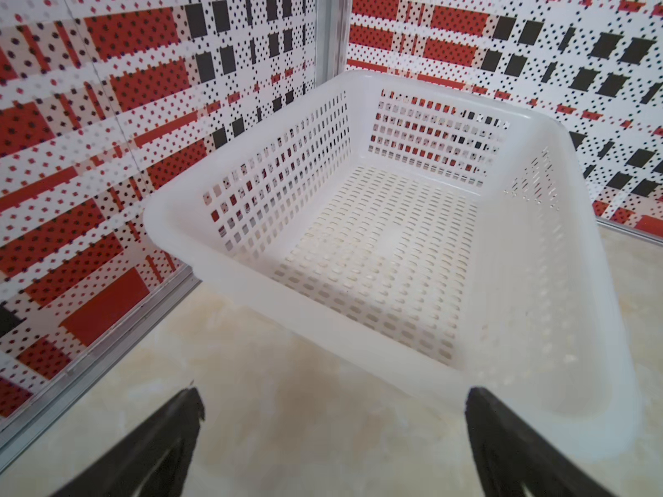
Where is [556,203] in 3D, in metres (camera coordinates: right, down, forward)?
(0.182, -0.034, 0.226)

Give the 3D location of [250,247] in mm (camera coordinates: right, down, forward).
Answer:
(-72, -1, 252)

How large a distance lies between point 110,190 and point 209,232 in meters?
0.10

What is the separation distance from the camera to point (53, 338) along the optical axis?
0.756ft

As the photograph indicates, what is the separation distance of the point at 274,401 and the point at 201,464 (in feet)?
0.18

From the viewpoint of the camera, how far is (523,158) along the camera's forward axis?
0.33 m

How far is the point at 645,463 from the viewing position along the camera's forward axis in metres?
0.19

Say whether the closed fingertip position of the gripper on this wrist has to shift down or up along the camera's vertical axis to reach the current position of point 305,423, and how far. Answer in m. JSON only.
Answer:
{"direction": "down", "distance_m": 0.063}

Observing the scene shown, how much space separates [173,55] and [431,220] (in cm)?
30.3

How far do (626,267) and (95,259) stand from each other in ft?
1.80

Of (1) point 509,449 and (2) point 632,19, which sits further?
(2) point 632,19

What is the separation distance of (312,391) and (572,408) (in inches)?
5.94

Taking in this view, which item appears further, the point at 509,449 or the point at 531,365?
the point at 531,365

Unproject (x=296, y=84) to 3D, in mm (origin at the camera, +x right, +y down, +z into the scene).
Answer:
(-51, -219, 398)

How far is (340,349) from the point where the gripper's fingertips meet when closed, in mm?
29

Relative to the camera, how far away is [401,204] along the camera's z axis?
0.36 meters

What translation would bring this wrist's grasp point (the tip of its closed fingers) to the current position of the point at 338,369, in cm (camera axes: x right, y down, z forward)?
(0.7, 3.9, 12.5)

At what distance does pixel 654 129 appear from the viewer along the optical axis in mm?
342

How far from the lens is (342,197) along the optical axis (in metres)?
0.36

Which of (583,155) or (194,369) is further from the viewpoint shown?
(583,155)

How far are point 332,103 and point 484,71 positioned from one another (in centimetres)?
22.0

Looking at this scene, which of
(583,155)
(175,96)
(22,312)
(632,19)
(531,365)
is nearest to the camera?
(531,365)

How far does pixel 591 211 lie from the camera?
198mm

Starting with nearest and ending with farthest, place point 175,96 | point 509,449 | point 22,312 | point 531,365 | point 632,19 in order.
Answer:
point 509,449, point 531,365, point 22,312, point 175,96, point 632,19

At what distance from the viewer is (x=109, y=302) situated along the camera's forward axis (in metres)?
0.26

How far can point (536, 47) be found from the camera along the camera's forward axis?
1.122 feet

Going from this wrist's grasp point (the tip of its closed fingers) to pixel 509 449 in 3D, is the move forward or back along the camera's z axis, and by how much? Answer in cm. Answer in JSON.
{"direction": "back", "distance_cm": 2.1}
